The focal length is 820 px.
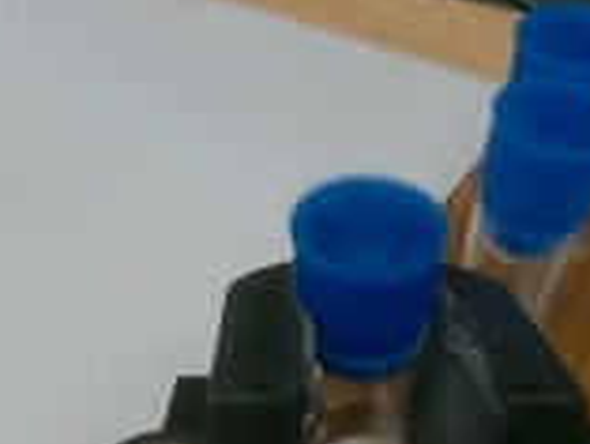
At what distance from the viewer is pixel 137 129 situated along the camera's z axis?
327 mm

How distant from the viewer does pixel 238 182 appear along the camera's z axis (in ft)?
0.978

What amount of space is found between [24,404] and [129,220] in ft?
0.267

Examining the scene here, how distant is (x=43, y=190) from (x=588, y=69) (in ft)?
0.756

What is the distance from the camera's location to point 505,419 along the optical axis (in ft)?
0.234

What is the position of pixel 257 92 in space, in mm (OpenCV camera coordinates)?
(-16, -53, 343)

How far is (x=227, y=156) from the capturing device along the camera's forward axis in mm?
311

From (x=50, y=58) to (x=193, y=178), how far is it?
0.389 ft

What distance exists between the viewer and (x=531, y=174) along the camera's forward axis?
0.098 metres

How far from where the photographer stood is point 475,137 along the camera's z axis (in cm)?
31.2

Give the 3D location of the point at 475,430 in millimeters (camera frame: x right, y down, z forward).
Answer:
(17, 20, 76)

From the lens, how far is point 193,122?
0.329 metres

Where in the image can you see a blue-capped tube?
[362,272]

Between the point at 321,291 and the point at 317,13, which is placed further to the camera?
the point at 317,13

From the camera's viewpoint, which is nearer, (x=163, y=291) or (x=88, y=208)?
(x=163, y=291)

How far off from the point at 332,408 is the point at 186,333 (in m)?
0.161

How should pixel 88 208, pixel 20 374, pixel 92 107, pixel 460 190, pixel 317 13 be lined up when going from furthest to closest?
1. pixel 317 13
2. pixel 92 107
3. pixel 88 208
4. pixel 20 374
5. pixel 460 190

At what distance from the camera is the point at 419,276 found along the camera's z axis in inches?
3.13
